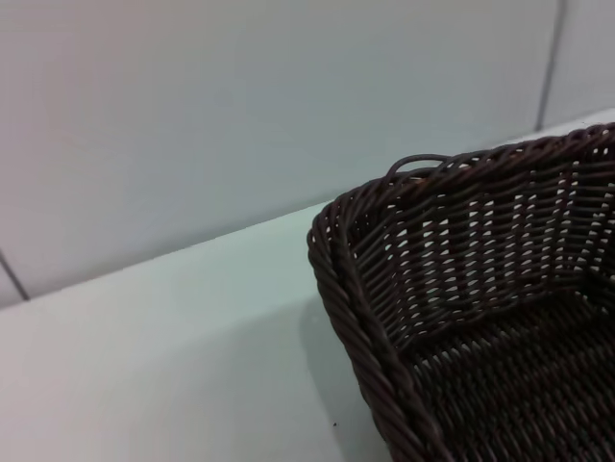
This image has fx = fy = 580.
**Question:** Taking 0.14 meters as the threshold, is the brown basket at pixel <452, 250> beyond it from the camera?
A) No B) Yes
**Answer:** B

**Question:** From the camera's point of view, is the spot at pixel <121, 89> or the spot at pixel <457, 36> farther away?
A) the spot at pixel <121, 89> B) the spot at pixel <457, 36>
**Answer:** B

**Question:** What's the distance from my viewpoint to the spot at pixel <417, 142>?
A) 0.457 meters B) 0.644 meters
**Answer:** A

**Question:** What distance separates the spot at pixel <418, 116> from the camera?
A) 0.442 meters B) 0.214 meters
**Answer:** A

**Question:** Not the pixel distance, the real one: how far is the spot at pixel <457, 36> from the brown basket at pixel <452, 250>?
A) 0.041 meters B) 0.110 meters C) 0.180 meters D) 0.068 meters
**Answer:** C

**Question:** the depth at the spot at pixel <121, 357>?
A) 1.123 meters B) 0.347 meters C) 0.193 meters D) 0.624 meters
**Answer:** B

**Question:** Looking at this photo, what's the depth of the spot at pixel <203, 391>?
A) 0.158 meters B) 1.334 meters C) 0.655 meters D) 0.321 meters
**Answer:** D

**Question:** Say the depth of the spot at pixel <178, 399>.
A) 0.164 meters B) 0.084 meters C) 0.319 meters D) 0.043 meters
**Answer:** C

